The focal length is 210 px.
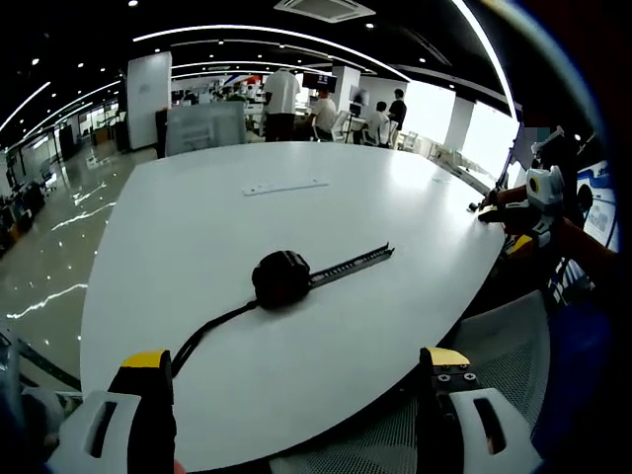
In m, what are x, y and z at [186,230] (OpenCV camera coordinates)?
(-0.268, -0.042, 0.418)

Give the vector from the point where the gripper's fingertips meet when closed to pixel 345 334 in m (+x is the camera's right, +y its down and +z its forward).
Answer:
(0.056, 0.068, 0.175)

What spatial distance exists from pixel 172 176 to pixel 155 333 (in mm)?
609

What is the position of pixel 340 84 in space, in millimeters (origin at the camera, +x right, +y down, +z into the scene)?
(881, -4143, 4035)

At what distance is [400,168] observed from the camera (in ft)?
3.060

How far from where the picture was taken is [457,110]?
9.975ft

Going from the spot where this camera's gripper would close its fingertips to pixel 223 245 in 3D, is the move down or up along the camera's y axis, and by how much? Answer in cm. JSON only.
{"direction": "up", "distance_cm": 6.6}

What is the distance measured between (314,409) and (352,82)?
6.001m

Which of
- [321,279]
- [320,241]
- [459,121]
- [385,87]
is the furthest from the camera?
[385,87]

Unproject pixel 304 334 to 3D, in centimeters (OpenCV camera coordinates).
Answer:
(-0.1, 12.3, 28.6)

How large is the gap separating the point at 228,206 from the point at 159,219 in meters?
0.190

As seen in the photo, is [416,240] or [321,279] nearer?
[321,279]

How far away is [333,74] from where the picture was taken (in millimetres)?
4105

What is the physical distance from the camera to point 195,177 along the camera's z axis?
0.621 metres

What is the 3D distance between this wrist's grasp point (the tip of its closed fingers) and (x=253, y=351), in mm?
179

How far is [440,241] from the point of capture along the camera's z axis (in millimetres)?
501

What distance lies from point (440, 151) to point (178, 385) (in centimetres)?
535.0

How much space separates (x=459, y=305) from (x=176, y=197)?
0.773 meters

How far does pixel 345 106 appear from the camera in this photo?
14.230ft

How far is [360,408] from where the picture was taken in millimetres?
208

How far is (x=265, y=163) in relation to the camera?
742 millimetres

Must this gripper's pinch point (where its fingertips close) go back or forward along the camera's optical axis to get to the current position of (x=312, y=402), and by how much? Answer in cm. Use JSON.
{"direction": "forward", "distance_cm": 9.7}

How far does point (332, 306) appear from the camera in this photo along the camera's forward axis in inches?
12.79

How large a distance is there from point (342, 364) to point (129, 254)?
0.469m

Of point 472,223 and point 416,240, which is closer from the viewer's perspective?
point 416,240

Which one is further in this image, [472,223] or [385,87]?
[385,87]

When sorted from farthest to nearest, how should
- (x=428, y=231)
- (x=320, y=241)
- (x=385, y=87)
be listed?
1. (x=385, y=87)
2. (x=428, y=231)
3. (x=320, y=241)
